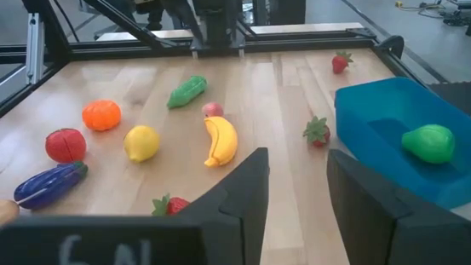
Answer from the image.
With the picture turned half a revolution, where would the blue tupperware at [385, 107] lie relative to the gripper, left or right?
[A] left [B] right
Answer: A
If a plan requires the pink ball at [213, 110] to be left of the gripper in the camera view, is that requirement met?
[A] yes [B] no
Answer: A
If I exchange the positions of the pink ball and the blue tupperware, which way does the blue tupperware travel in this photo, left or right?
[A] right [B] left
Answer: B
From the camera's view, is it false that the strawberry at [317, 132] is to the right of the gripper?
[A] yes [B] no
Answer: B
